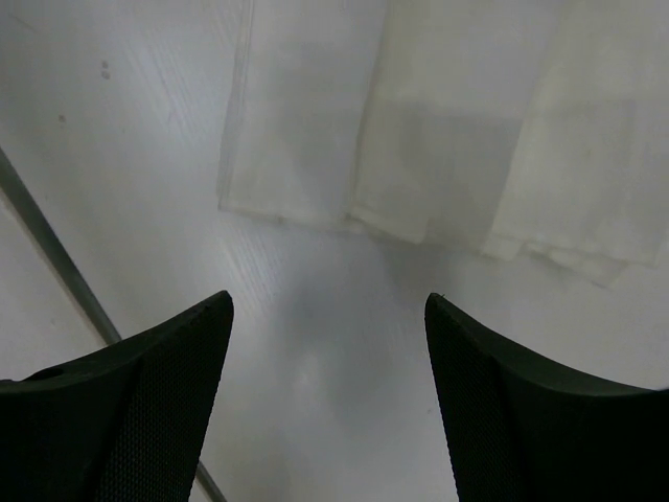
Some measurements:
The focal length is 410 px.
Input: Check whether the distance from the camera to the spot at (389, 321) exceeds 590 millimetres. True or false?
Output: False.
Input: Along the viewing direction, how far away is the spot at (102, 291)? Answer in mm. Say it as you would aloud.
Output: Two hundred seventy-eight millimetres.
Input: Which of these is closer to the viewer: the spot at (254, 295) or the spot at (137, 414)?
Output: The spot at (137, 414).
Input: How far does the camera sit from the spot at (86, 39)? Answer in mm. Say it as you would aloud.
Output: Two hundred fifteen millimetres.
